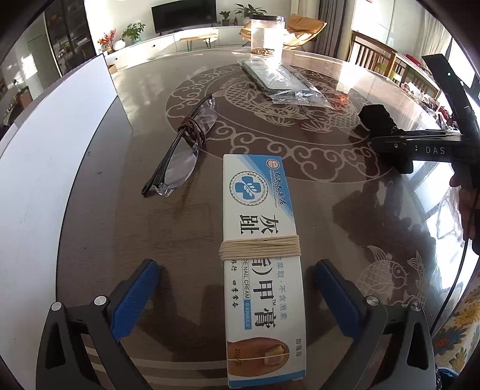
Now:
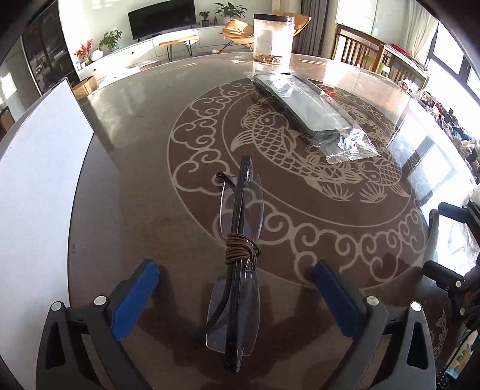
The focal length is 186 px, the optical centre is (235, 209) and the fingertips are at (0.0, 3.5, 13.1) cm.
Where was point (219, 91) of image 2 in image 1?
[213, 70]
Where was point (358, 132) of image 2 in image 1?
[315, 93]
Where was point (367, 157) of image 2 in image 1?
[317, 106]
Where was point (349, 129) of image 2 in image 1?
[306, 91]
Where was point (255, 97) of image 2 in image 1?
[239, 73]
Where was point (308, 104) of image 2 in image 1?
[275, 76]
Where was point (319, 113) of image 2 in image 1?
[282, 80]
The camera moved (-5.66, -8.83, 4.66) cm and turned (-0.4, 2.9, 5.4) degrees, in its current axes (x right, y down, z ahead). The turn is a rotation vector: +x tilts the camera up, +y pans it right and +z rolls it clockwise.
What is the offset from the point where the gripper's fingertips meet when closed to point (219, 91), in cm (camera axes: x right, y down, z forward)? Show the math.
Same point in image 1: (213, 70)
Lens distortion: too large to triangulate
Depth ≈ 22.2 cm
Right of the camera ≈ -2.3 cm
Down from the camera ≈ -16.6 cm
From the fingertips = (right, down, depth) - fingertips = (-2.3, -16.6, 22.2) - (0.0, 3.5, 13.1) = (-2.3, -20.1, 9.1) cm
Between the fingers? no
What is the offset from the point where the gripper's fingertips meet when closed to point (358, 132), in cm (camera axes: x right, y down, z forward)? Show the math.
Same point in image 1: (315, 93)
Lens distortion: too large to triangulate
Depth ≈ 16.9 cm
Right of the camera ≈ 14.5 cm
Down from the camera ≈ -9.0 cm
From the fingertips = (right, down, depth) - fingertips = (14.5, -9.0, 16.9) - (0.0, 3.5, 13.1) = (14.5, -12.5, 3.8) cm
Between the fingers? no
